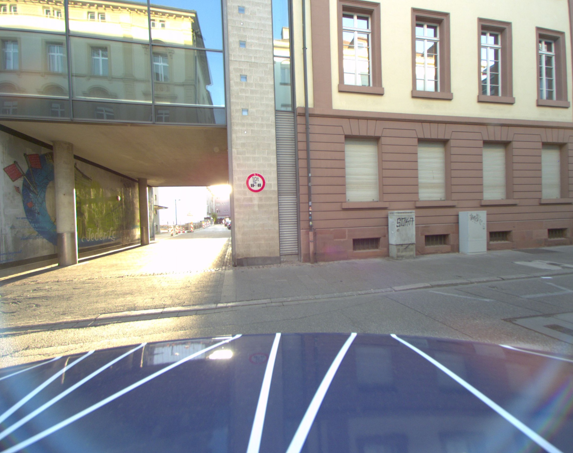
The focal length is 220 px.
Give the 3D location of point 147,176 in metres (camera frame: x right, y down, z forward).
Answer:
(-8.15, -2.93, 12.76)

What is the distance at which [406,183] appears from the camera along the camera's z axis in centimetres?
757

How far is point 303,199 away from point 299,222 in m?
0.73

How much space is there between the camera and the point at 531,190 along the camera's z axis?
873cm

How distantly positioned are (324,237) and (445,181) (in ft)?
16.6

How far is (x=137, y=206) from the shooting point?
14295 millimetres

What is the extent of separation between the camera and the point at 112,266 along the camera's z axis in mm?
7903

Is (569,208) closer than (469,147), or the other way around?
(469,147)

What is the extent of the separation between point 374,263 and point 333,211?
2159mm

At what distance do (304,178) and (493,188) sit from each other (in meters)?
7.45

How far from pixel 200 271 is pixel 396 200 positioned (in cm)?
670

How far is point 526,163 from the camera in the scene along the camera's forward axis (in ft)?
28.4

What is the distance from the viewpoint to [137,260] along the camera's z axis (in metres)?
8.93

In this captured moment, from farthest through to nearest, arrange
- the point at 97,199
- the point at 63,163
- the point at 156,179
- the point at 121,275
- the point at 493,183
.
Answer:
the point at 156,179 > the point at 97,199 > the point at 493,183 > the point at 63,163 > the point at 121,275

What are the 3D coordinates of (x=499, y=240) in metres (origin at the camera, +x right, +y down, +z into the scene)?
(7.93, 0.50, 8.66)

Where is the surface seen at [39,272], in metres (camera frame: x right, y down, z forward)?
(-8.06, 1.49, 7.03)

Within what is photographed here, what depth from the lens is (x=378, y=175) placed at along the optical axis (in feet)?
24.8

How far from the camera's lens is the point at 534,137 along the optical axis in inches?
344

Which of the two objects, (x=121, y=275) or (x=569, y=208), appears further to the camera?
(x=569, y=208)

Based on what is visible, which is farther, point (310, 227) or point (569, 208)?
point (569, 208)

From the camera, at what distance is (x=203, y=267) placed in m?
7.28

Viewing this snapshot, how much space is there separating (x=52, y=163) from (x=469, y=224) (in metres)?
14.1

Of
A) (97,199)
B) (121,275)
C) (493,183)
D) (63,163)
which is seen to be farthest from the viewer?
(97,199)
